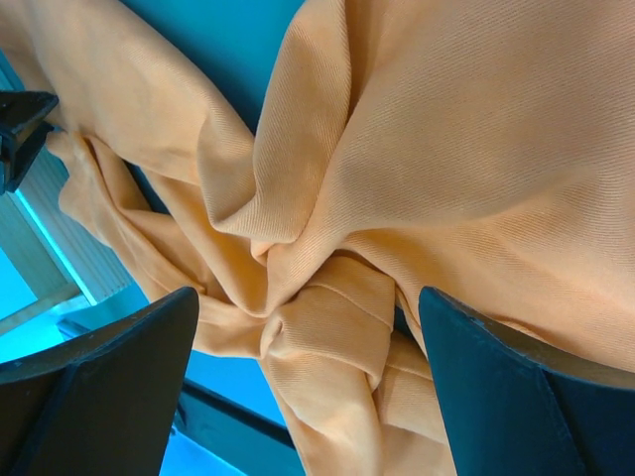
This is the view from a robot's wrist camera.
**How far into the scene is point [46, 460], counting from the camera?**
0.066 m

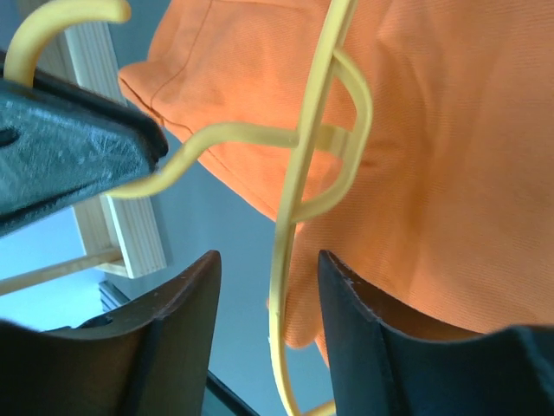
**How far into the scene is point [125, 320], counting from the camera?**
0.075 m

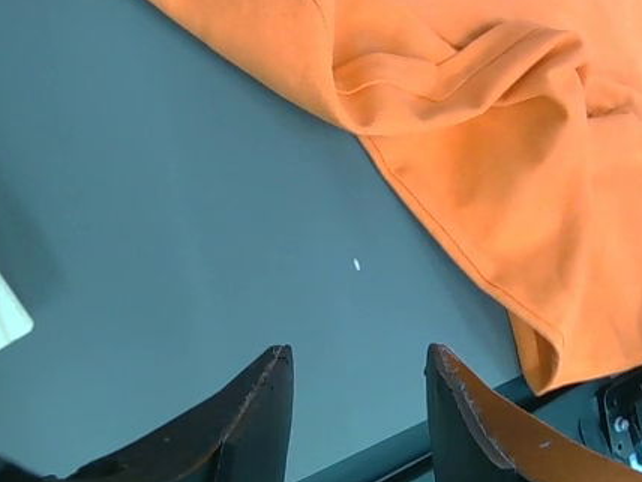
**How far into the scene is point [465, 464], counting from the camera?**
0.089 m

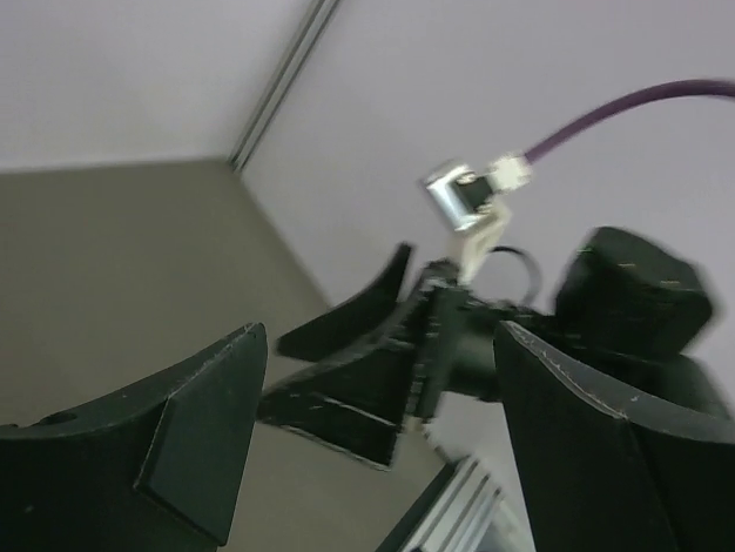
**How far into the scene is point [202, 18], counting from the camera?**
0.629 m

